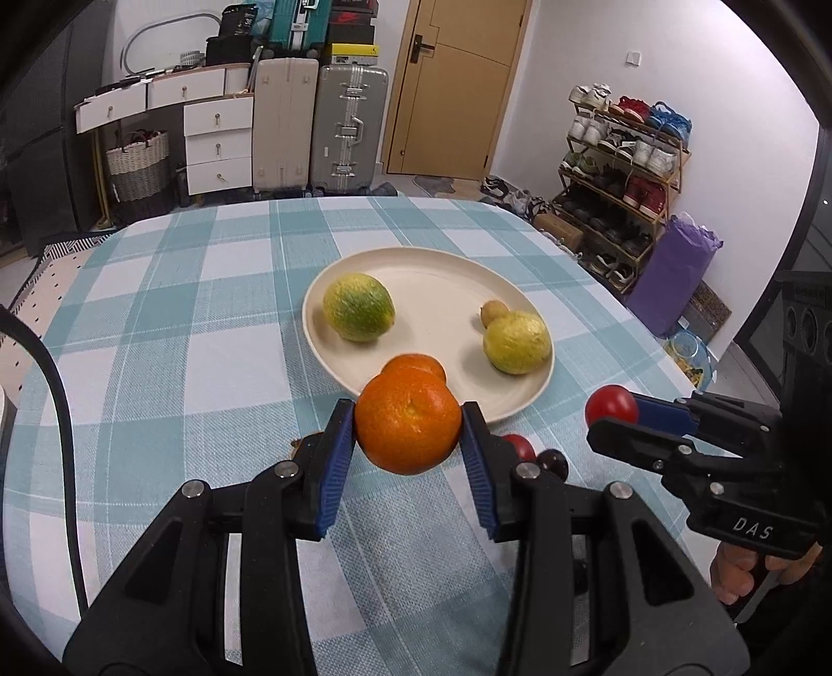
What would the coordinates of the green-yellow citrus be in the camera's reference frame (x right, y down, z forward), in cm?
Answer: -4.0, -1.5, 26.5
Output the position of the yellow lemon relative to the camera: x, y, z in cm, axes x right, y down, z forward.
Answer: 9.5, 1.4, 26.7
